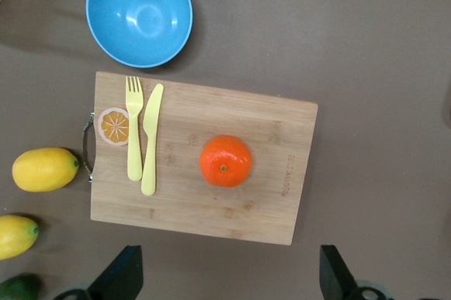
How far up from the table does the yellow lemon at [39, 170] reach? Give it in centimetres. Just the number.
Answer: 5.5
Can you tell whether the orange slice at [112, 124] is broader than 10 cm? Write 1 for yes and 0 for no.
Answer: 0
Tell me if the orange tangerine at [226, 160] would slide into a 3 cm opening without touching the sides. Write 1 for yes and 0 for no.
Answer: 0
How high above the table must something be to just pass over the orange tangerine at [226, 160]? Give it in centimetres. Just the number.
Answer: 6.9
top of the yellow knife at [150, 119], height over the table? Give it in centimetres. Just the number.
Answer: 1.5
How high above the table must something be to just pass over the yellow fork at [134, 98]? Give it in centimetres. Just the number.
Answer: 1.9
